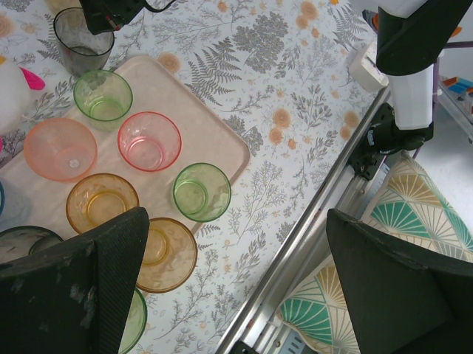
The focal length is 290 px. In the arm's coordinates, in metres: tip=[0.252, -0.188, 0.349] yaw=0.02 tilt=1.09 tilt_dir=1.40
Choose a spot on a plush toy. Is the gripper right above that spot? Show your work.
Plush toy: at (18, 81)
Where the gripper would land: (177, 223)
Error right in the image ~ -0.202 m
Error up in the image ~ 0.181 m
Image right, in the arm's axes = (cos(yaw), sin(yaw)) = (cos(0.02), sin(0.02)) = (1.000, 0.020)
Image up, in the arm's axes = (-sin(yaw), cos(yaw)) = (-0.020, 1.000)
Move = error right * image right + error up * image up = -0.202 * (1.000, 0.020) + 0.181 * (-0.020, 1.000) = (-0.206, 0.177) m
Target = tip + move = (0.252, -0.188) + (-0.206, 0.177) = (0.046, -0.011) m
Length of the move = sqrt((-0.206)**2 + 0.177**2) = 0.272 m
Lined up (within 0.02 m)? 0.272 >= 0.02, so no
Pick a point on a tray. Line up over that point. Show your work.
Tray: at (37, 198)
Where the gripper would land: (177, 223)
Error right in the image ~ -0.180 m
Error up in the image ~ 0.035 m
Image right, in the arm's axes = (cos(yaw), sin(yaw)) = (cos(0.02), sin(0.02)) = (1.000, 0.020)
Image up, in the arm's axes = (-sin(yaw), cos(yaw)) = (-0.020, 1.000)
Move = error right * image right + error up * image up = -0.180 * (1.000, 0.020) + 0.035 * (-0.020, 1.000) = (-0.181, 0.031) m
Target = tip + move = (0.252, -0.188) + (-0.181, 0.031) = (0.071, -0.157) m
Length of the move = sqrt((-0.181)**2 + 0.031**2) = 0.184 m
Lined up before the move (within 0.02 m)? 0.184 >= 0.02, so no
